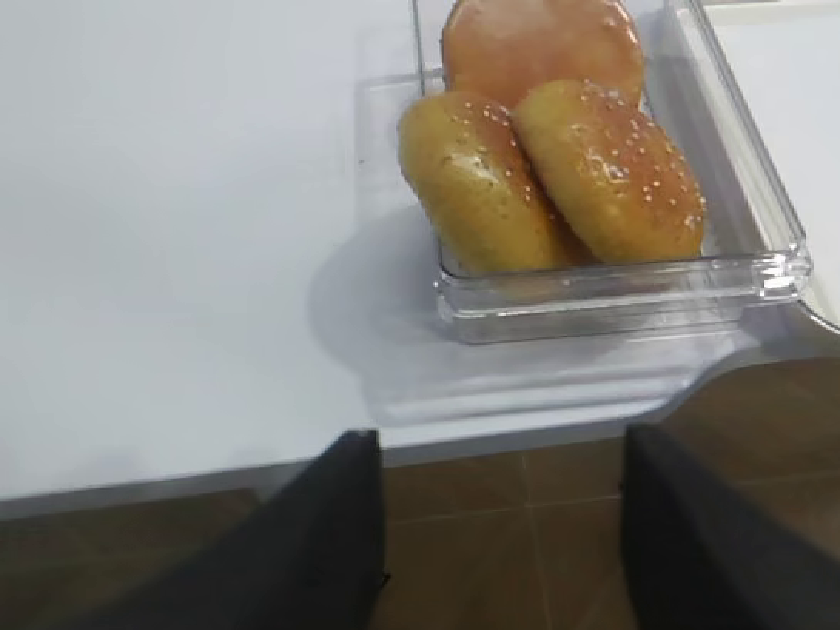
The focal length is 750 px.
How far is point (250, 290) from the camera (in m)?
0.325
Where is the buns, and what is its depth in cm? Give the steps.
Pixel: (555, 171)
Endpoints: (551, 82), (673, 260)
Apparent span = sqrt((673 - 551)^2 + (260 - 82)^2) = 216 px
Real span: about 7.6 cm
Distance = focal length * real span / apparent span = 750 * 7.6 / 216 = 26.4 cm
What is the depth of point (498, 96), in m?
0.326
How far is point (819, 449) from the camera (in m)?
1.174
